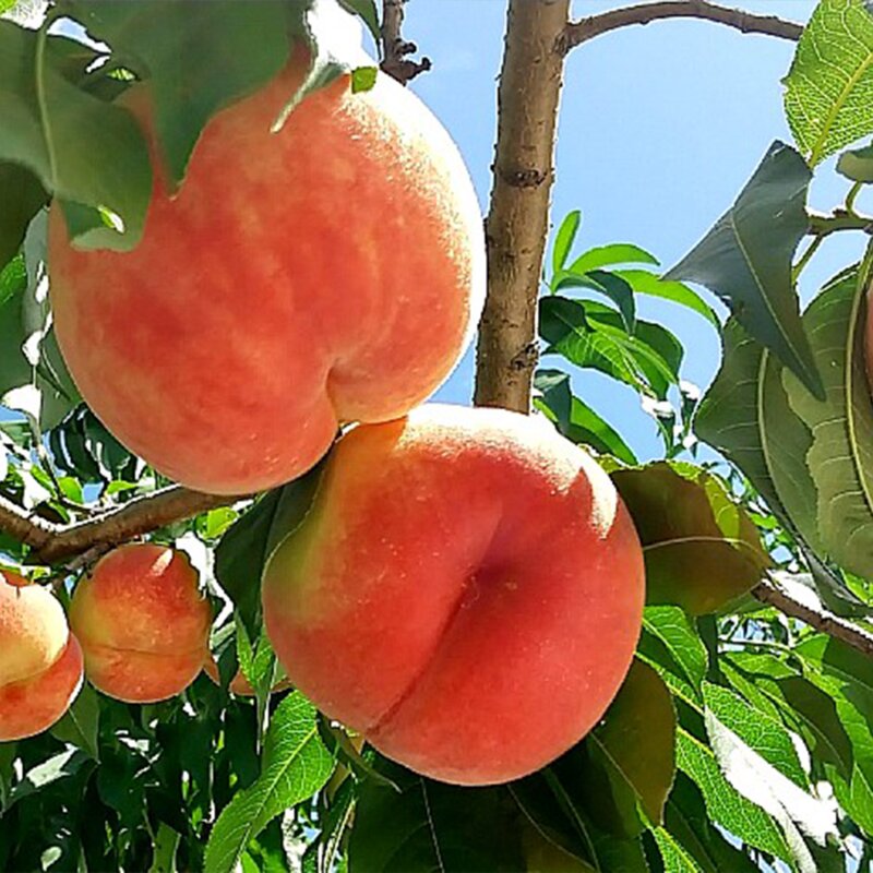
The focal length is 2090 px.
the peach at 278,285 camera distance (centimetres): 40.3
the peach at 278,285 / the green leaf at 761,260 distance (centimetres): 11.4
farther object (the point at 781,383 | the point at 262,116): point at 781,383
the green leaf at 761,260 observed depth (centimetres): 45.5
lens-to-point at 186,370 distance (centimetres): 40.4
